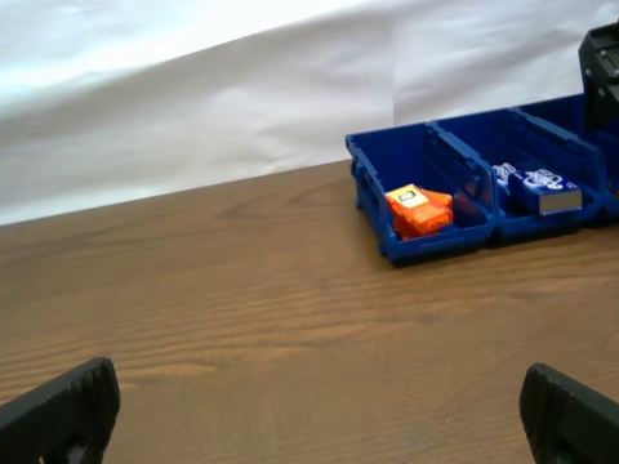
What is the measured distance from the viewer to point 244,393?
300mm

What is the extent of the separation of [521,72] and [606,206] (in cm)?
30.5

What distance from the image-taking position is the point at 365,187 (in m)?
0.428

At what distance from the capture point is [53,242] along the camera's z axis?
1.768 ft

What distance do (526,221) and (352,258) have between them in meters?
0.163

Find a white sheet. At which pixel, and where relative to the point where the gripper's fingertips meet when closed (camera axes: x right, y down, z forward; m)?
[165,77], offset (-0.187, -0.236, 0.446)

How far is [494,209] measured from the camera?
14.38 inches

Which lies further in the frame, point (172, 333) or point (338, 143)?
point (338, 143)

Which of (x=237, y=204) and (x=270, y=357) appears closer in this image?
(x=270, y=357)

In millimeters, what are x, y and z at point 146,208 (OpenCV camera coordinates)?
(-229, -34, 588)

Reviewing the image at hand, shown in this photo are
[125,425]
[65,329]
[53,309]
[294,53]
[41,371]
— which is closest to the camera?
[125,425]

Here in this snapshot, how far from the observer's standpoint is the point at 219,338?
1.151ft

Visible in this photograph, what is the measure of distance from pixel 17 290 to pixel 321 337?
351 mm

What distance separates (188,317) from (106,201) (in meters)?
0.333

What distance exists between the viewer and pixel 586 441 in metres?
0.069

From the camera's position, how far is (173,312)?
38.8cm

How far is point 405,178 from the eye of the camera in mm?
511

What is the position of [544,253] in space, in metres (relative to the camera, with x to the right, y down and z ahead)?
(0.217, 0.020, 0.382)
